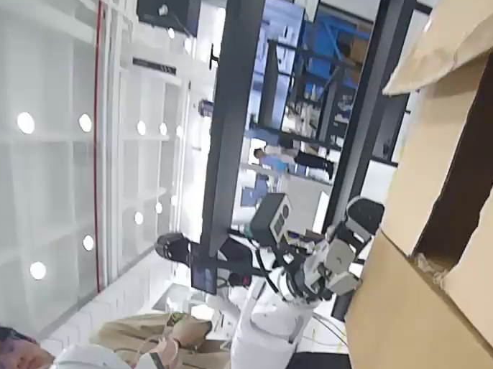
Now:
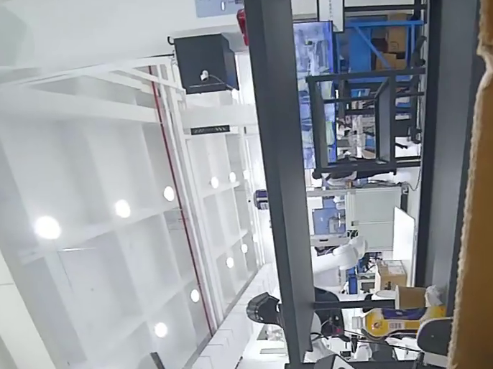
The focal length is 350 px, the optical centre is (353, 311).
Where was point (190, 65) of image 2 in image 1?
out of view
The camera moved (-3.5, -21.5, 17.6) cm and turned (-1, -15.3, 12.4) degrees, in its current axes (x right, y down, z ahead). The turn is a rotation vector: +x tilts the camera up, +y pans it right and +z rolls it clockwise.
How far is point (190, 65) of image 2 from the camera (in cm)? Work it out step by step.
In image 1: out of view, so can't triangulate
Depth by eye ≈ 301.8 cm
